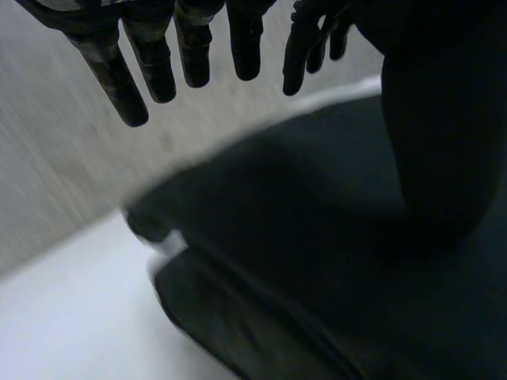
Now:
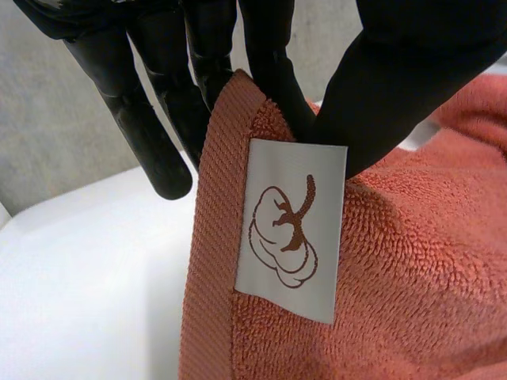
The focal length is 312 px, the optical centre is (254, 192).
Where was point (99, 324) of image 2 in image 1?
out of view
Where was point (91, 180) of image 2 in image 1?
out of view
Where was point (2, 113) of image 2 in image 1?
out of view
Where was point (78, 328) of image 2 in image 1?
out of view
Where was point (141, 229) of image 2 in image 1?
out of view
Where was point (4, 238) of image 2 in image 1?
out of view
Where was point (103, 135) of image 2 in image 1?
out of view
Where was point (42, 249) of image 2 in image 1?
out of view
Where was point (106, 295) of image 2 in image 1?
out of view
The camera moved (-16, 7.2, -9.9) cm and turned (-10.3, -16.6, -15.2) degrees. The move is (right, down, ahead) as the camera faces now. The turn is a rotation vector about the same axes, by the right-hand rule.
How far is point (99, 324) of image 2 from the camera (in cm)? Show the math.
Match in image 1: out of view, so can't triangulate
Depth by eye ≈ 24.6 cm
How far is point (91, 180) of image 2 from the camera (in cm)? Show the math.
Match in image 1: out of view, so can't triangulate
Depth by eye ≈ 63.9 cm
